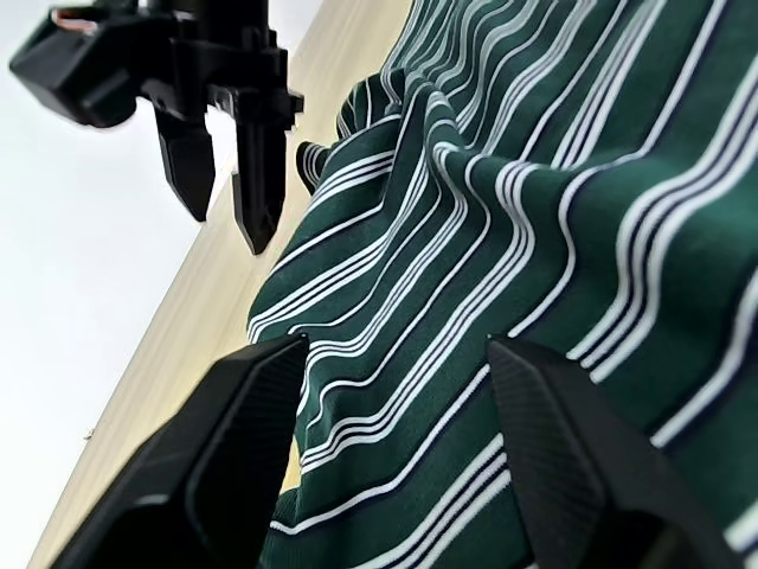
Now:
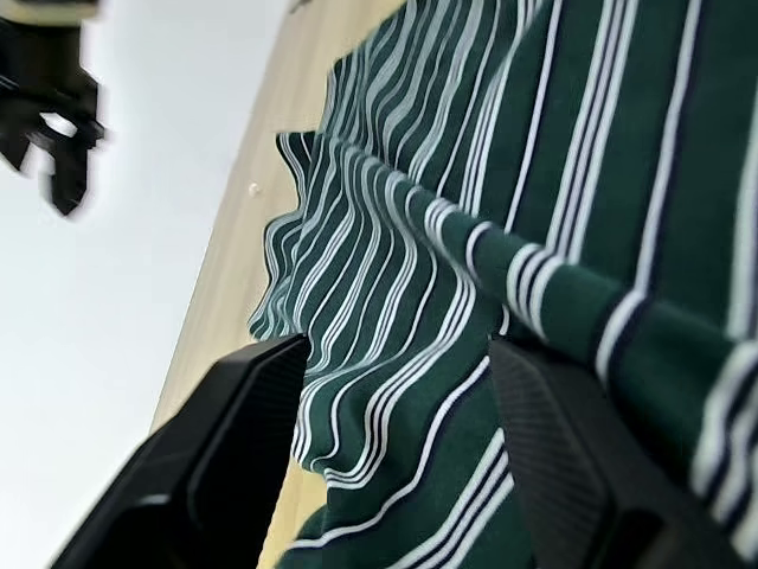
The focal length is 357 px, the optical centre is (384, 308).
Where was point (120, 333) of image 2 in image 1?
[113, 263]
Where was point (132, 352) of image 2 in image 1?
[123, 285]
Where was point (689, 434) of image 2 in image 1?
on the gripper
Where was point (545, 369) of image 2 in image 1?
on the gripper
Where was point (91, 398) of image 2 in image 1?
[72, 326]
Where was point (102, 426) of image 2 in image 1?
[79, 357]
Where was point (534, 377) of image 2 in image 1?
on the gripper
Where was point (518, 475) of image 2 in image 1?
on the gripper
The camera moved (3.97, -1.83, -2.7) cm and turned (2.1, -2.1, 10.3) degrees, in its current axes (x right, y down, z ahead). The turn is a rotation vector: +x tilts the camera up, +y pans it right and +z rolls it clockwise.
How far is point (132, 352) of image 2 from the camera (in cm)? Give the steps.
Match in image 1: (123, 285)
Lens distortion: small
With the camera's turn undone = (123, 285) rotated by (-2.1, 2.1, -10.3) degrees = (144, 343)
Shift in x = 144 − 132 = 12 px
Pixels from centre = 144 − 384 = -240 px
Depth = (focal length × move right − pixels from centre × move ahead) ÷ shift = (357 × 3.97 − (-240) × (-2.7)) ÷ 12 = (1417.29 − 648) ÷ 12 = 769.29 ÷ 12 = 64.1 cm
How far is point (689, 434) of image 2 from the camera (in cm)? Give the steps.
Match in image 1: it moves with the camera, so can't triangulate
Depth by eye ≈ 6.2 cm
